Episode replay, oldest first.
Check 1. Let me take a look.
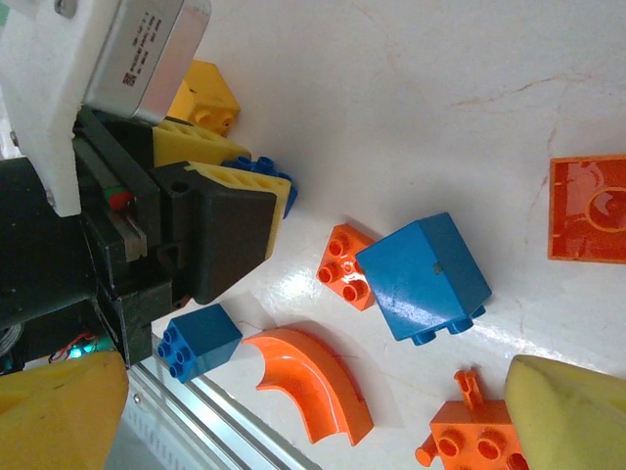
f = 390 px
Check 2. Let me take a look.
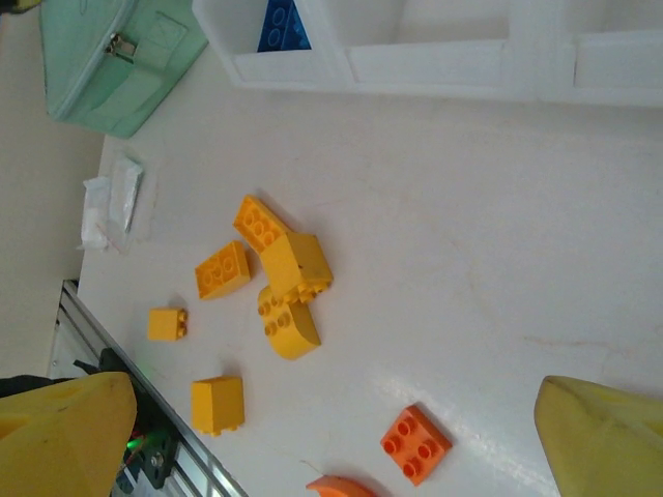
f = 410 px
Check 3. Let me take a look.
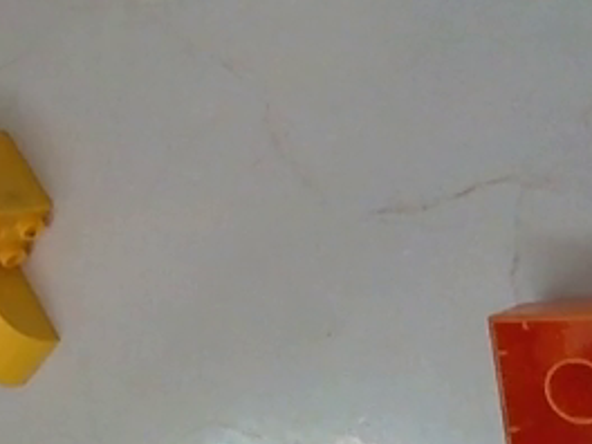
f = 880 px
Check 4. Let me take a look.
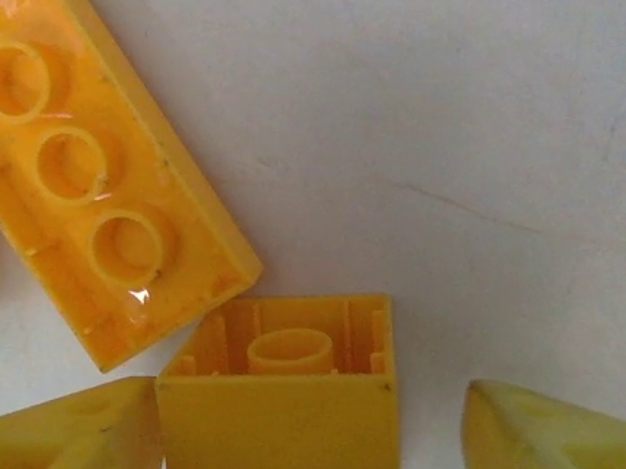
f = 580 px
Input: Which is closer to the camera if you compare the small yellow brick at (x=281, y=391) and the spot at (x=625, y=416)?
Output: The small yellow brick at (x=281, y=391).
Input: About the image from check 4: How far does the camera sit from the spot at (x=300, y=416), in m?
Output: 0.076 meters.
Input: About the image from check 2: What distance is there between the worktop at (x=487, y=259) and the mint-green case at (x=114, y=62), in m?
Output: 0.401 meters.
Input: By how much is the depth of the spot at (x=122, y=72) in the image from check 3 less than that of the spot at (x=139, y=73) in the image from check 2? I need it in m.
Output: 0.138 meters.
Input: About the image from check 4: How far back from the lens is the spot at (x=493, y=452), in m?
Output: 0.083 meters.
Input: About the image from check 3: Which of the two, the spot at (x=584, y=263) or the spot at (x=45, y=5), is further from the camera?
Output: The spot at (x=45, y=5).
